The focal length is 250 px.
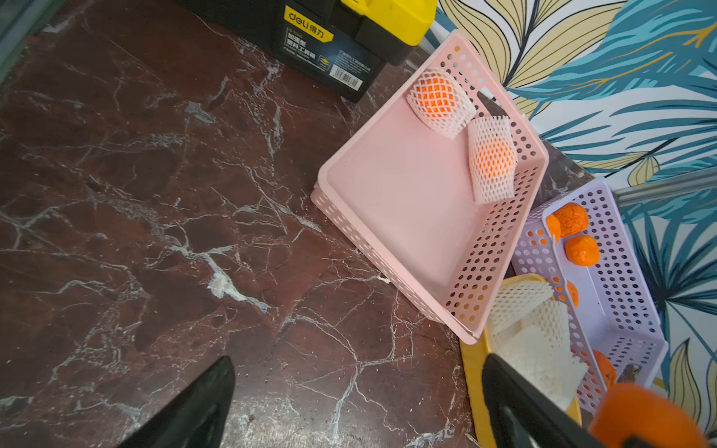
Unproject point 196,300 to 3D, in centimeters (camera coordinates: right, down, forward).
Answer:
(-16.3, 7.3, 25.3)

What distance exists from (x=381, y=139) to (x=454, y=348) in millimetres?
314

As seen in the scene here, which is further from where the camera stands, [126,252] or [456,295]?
[456,295]

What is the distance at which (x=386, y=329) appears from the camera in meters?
0.335

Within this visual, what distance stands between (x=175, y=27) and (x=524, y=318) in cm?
56.0

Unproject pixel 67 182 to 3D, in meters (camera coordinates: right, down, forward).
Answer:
(-0.264, -0.035, 0.228)

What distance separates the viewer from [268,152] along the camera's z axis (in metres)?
0.310

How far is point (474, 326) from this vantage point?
0.984 feet

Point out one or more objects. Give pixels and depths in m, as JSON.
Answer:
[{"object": "yellow tray", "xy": [474, 372], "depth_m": 0.348}]

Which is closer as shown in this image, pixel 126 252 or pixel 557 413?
pixel 557 413

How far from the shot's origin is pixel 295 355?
0.283m

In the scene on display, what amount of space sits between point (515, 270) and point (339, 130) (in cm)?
38.9

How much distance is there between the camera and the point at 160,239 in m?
0.250

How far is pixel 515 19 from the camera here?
417mm

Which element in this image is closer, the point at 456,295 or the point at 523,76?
the point at 456,295

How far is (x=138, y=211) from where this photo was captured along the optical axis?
9.69 inches

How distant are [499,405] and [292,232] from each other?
26.0 cm

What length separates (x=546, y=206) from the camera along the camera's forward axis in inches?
15.91
